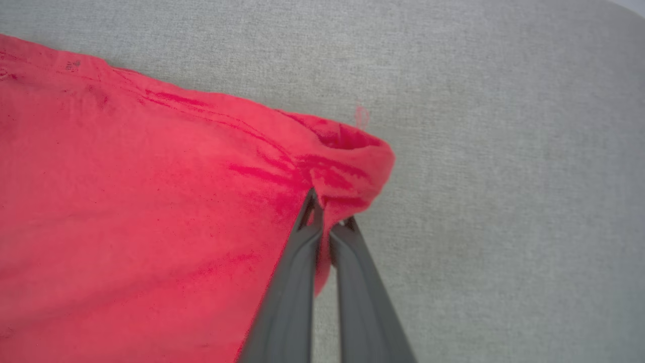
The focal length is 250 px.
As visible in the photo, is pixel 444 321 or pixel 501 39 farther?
pixel 501 39

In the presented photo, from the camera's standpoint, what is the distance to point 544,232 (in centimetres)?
19.3

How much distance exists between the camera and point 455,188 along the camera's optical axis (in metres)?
0.19

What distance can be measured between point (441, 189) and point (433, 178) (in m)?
0.01

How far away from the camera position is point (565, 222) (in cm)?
19.6

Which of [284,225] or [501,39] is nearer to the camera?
[284,225]

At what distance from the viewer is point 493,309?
0.19 m

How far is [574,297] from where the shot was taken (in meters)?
0.19

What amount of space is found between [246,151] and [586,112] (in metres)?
0.30

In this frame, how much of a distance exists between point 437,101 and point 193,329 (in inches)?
9.64

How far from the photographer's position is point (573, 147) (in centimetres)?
20.3

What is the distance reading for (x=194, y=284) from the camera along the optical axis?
0.17m

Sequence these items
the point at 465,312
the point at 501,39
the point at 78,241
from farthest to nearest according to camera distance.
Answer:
1. the point at 501,39
2. the point at 465,312
3. the point at 78,241

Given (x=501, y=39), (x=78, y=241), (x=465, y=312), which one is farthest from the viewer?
(x=501, y=39)

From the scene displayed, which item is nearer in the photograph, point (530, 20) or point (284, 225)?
point (284, 225)

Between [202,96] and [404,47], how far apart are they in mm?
165

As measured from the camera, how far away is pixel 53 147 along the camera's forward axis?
171 millimetres

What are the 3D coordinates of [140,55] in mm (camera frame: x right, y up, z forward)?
(-145, 98, 192)

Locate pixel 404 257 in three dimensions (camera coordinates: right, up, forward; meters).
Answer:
(0.063, -0.060, 0.184)

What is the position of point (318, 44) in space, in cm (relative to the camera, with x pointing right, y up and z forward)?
(-0.2, 10.8, 19.8)

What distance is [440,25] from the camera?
207 mm

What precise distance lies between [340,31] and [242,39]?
8.1 cm

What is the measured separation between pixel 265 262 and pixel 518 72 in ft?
0.85
